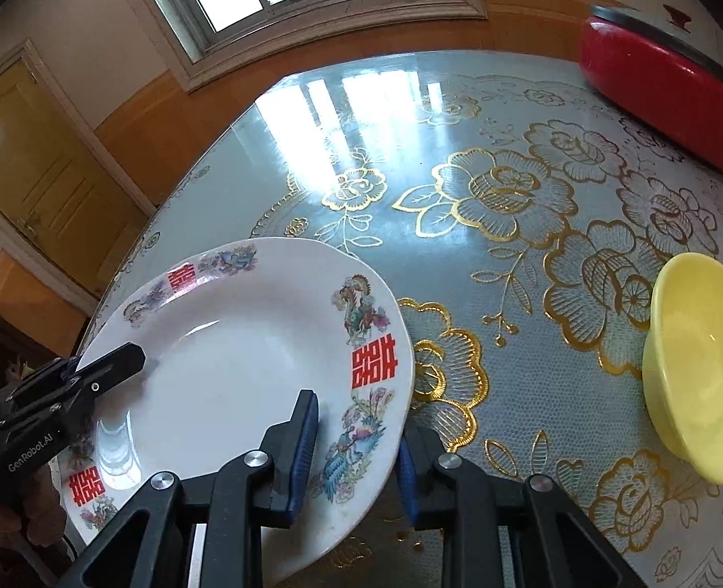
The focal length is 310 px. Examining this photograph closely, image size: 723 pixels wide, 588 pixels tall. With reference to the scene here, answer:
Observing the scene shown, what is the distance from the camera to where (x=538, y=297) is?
15.5 cm

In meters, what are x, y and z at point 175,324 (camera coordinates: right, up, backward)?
(-0.118, -0.018, -0.172)

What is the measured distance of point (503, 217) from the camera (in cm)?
19.2

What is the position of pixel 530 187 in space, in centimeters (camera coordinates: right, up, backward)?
(12.9, 8.3, -20.3)

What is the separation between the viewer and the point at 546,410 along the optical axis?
12.3 cm

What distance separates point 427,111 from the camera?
0.302 m

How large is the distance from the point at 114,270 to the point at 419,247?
255.1cm

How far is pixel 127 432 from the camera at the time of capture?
5.20 inches

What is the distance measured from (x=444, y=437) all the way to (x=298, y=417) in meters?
0.072

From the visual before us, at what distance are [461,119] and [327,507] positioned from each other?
0.340 metres

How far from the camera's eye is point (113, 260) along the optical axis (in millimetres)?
1827

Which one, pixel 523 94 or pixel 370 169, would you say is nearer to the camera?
pixel 370 169

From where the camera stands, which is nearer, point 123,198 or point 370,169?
point 370,169

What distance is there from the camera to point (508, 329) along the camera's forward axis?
150mm

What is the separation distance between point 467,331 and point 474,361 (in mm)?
17

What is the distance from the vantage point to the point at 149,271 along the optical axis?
279mm

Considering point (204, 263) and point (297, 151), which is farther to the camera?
point (297, 151)

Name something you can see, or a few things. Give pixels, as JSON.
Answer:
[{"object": "yellow bowl", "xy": [703, 369]}]
